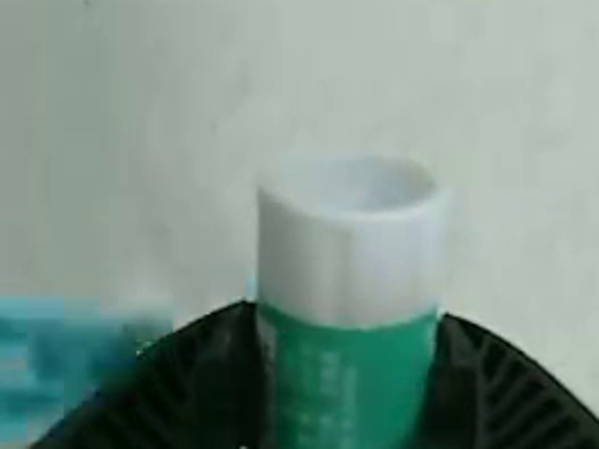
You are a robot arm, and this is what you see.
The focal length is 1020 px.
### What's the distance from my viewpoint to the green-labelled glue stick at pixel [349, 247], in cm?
Roughly 11.8 centimetres.

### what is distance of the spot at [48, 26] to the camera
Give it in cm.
Roughly 34.3 centimetres.

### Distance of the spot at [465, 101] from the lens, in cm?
Roughly 31.9 centimetres.

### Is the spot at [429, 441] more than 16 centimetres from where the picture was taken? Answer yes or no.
No.

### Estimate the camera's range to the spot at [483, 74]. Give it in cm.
Roughly 31.9 centimetres.

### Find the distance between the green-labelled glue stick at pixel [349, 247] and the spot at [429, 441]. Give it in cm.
Roughly 2.8 centimetres.

